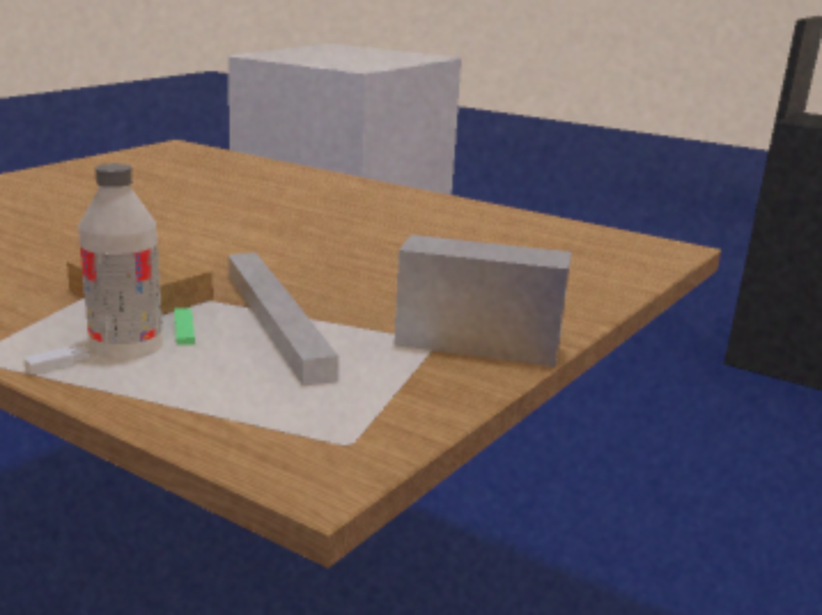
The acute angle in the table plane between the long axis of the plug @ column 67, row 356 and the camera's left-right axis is 41 degrees.
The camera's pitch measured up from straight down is 69 degrees.
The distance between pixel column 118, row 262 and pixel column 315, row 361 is 7.3in.
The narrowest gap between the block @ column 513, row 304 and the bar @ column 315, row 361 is 2.9in.
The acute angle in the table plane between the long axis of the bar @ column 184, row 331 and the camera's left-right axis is 76 degrees.
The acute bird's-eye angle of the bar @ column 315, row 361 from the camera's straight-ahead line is 23 degrees.
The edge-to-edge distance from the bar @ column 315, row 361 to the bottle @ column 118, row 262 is 3.8in.
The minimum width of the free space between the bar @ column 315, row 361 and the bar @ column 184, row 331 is 2.3in.
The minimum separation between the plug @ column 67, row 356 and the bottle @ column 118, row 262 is 0.4in.
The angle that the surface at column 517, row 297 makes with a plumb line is 0 degrees.
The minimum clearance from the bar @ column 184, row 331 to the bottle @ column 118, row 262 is 0.5in.
